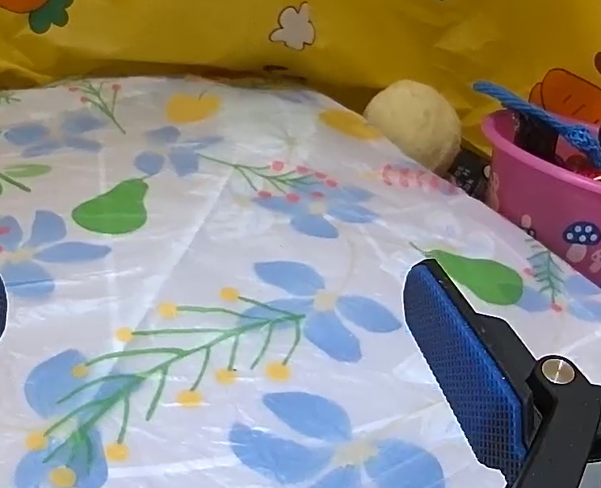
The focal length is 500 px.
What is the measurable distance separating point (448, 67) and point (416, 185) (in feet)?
1.23

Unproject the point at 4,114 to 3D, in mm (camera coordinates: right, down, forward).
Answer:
(-313, -129, 441)

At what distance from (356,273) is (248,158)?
0.585ft

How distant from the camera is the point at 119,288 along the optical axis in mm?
298

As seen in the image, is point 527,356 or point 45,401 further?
point 45,401

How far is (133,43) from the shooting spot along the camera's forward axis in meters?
0.52

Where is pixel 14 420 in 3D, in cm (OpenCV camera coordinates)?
(-13.1, 9.5, 20.1)

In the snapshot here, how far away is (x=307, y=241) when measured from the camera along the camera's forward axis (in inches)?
14.88

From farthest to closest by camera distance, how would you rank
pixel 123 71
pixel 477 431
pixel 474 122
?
pixel 474 122 → pixel 123 71 → pixel 477 431

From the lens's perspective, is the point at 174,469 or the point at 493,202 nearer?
the point at 174,469

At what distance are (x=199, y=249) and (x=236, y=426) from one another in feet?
0.49

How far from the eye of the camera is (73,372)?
0.776 ft

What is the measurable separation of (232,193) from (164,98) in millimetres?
197

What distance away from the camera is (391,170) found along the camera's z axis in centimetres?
49.2

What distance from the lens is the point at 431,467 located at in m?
0.23

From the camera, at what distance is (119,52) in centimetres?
52.8

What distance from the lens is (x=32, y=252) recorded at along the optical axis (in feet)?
1.01

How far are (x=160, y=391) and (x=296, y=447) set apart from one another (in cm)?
7.5

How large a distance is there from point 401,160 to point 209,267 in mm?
268

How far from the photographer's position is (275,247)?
0.37 metres

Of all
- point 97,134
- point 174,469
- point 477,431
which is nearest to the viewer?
point 477,431

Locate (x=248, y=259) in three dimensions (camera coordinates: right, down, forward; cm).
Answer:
(-3.6, 1.1, 34.9)

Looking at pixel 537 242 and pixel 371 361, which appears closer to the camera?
pixel 371 361
